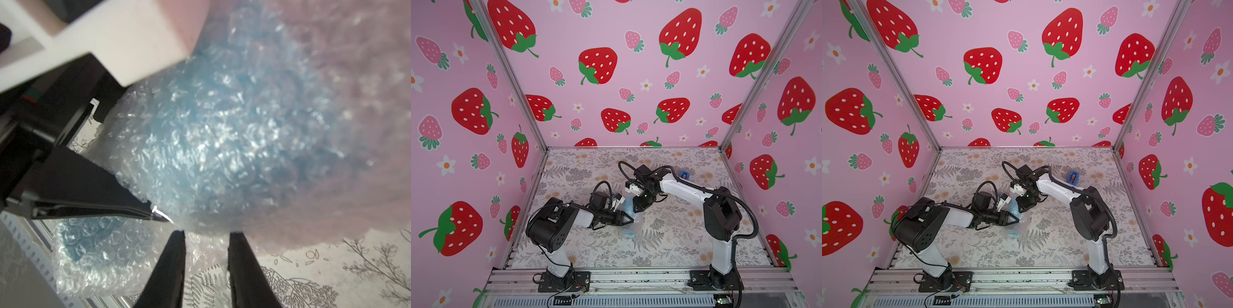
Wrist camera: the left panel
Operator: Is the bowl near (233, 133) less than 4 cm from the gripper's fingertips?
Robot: No.
